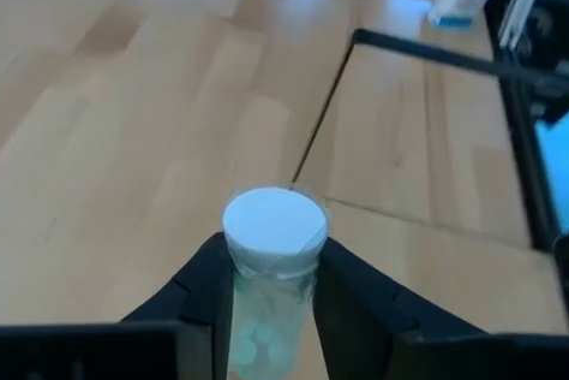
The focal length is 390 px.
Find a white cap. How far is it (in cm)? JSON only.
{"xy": [275, 220], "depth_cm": 9.6}
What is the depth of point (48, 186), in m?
0.32
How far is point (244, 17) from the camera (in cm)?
47.1
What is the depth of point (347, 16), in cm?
49.7
